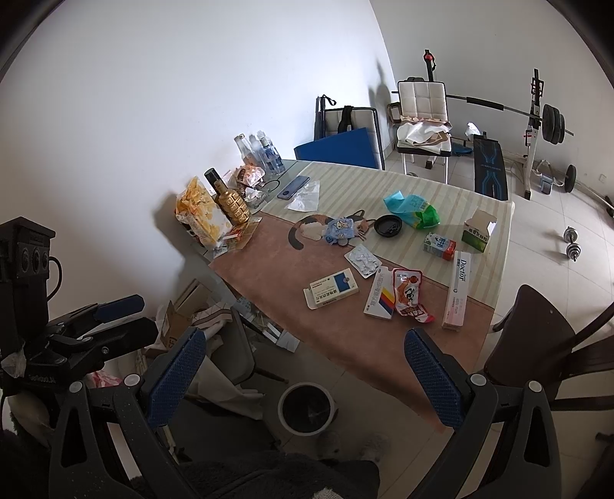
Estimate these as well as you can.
From the viewpoint, point (304, 72) is farther than point (486, 232) by approximately 24.2 inches.
Going straight from the round white bin near (307, 408) to point (304, 72) covers 72.4 inches.
Ranking point (182, 85) and the round white bin near (307, 408) by depth, the farther comes out as the round white bin near (307, 408).
Looking through the camera, point (267, 199) is about 39.9 inches away.
